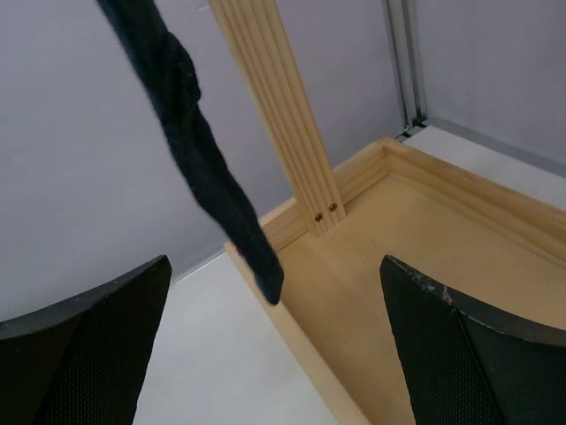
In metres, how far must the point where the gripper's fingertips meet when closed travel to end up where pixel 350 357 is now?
0.19

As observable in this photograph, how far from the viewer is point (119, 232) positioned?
18.20 inches

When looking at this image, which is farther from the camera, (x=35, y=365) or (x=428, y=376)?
(x=428, y=376)

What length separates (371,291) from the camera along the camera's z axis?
332 millimetres

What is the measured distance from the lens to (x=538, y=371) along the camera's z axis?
0.197ft

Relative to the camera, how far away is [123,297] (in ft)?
0.34

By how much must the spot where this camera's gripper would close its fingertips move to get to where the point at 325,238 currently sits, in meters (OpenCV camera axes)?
(0.053, 0.007, 0.255)

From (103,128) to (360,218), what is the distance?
1.026 ft

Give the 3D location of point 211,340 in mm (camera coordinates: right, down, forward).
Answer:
(-74, 131, 362)

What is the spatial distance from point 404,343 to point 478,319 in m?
0.04

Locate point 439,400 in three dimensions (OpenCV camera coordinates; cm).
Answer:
(4.4, 5.2, 9.7)

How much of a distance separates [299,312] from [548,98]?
0.34 metres

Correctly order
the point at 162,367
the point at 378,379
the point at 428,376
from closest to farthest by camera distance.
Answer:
the point at 428,376 < the point at 378,379 < the point at 162,367

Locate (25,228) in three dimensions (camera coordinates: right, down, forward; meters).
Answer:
(-0.310, 0.016, 0.412)

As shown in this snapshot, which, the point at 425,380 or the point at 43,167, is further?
the point at 43,167

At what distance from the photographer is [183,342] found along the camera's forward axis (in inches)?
14.69

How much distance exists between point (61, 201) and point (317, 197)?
0.31 metres

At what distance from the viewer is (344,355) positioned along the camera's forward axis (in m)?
0.30

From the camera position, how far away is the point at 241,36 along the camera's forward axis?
26.7 cm

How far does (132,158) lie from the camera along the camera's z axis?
0.42 m

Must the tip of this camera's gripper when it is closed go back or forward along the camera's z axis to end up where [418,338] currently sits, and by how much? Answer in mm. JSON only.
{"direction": "back", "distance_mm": 38}

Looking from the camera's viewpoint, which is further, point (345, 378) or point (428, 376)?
point (345, 378)

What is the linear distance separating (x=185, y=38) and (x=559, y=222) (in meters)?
0.40

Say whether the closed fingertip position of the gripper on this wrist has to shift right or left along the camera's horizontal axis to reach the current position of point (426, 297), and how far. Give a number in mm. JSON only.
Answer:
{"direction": "right", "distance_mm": 47}

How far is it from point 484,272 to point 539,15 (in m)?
0.25

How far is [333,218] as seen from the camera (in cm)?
40.7

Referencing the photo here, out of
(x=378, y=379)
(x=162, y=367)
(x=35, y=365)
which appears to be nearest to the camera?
(x=35, y=365)
